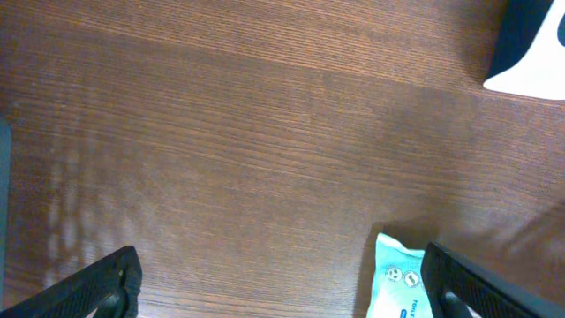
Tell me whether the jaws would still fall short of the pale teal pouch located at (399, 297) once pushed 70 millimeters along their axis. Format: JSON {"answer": true}
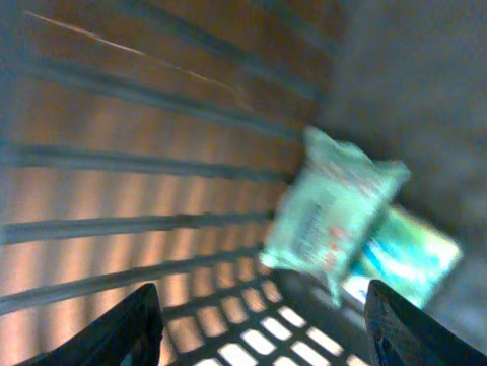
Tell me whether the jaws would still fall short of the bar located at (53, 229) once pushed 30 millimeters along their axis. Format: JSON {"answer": true}
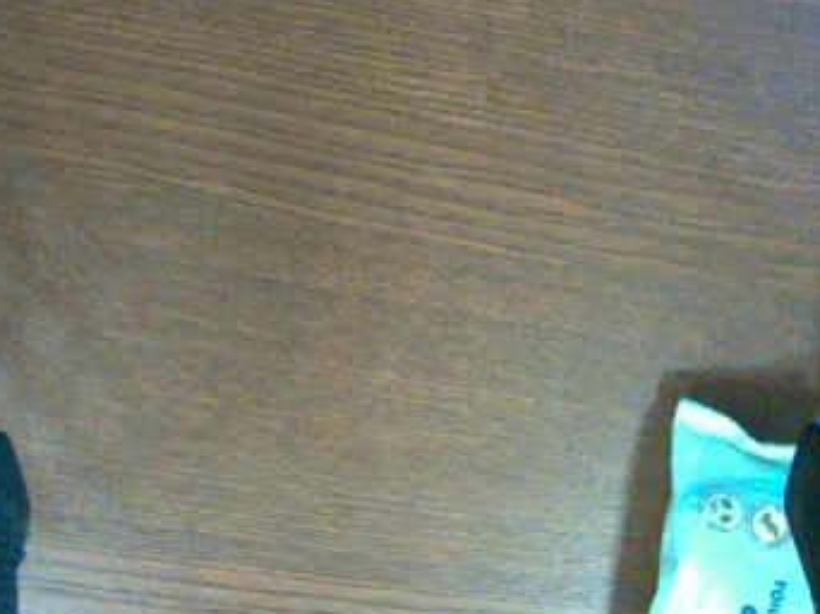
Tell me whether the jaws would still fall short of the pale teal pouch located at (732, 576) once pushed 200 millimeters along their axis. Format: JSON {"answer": false}
